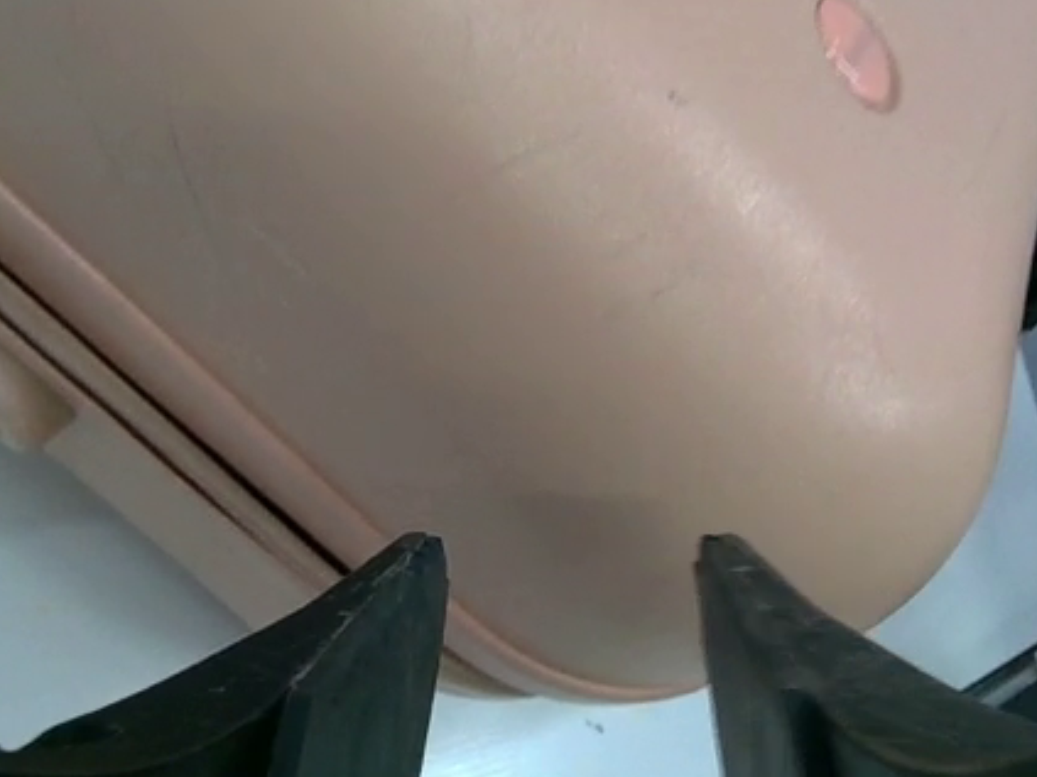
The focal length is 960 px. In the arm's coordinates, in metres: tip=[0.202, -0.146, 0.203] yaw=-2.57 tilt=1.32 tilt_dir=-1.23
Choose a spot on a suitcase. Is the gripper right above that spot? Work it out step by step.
Suitcase: at (543, 199)
Spot straight below the gripper: (153, 646)
Gap right in the picture ≈ -0.014 m, after correcting for the viewing angle (in raw pixels, the point is right of the landing spot)
Gap up in the picture ≈ 0.047 m
Picture right, in the arm's axes = (cos(yaw), sin(yaw)) = (cos(-2.57), sin(-2.57)) = (-0.841, -0.541)
Picture up, in the arm's axes = (-sin(yaw), cos(yaw)) = (0.541, -0.841)
Move = gap right · picture right + gap up · picture up = -0.014 · (-0.841, -0.541) + 0.047 · (0.541, -0.841) = (0.037, -0.032) m
Target = tip + move = (0.202, -0.146) + (0.037, -0.032) = (0.239, -0.178) m
Distance to move = √(0.037² + (-0.032)²) = 0.049 m
Lined up (within 0.02 m)? 0.049 ≥ 0.02, so no
